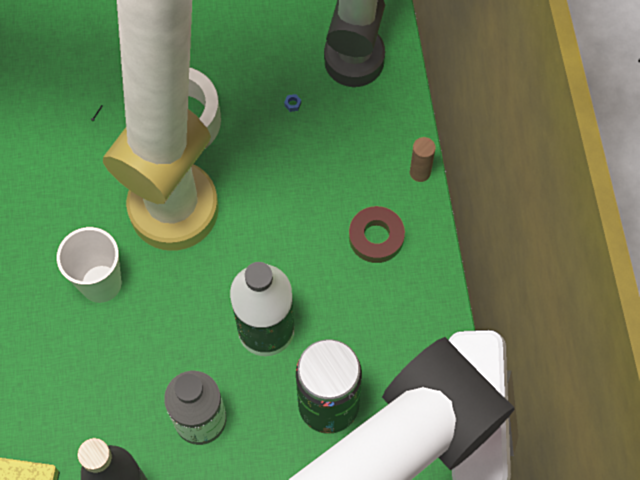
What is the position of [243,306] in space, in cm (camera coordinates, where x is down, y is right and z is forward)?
(7.3, -8.4, 137.1)

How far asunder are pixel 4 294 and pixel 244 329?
0.321 m

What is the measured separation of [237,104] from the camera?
1628mm

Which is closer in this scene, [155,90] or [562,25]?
[155,90]

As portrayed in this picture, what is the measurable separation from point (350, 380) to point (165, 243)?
0.330 metres

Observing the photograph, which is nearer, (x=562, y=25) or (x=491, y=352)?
(x=491, y=352)

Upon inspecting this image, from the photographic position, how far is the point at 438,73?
2.216 m

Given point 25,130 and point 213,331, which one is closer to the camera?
point 213,331

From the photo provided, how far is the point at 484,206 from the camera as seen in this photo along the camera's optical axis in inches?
75.88

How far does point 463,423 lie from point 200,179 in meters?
0.633

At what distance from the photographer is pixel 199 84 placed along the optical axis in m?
1.585

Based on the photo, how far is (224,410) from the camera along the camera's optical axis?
143.9 centimetres

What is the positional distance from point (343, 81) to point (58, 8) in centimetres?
40.5

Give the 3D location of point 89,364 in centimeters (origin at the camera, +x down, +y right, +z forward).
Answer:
(15.0, -27.7, 149.4)

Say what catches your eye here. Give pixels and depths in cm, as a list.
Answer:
- bottle [195,407]: 135.3 cm
- cylinder [422,159]: 152.3 cm

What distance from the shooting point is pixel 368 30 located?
1530mm

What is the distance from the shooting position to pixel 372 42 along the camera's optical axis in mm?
1537

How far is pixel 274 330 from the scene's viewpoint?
1.415 metres
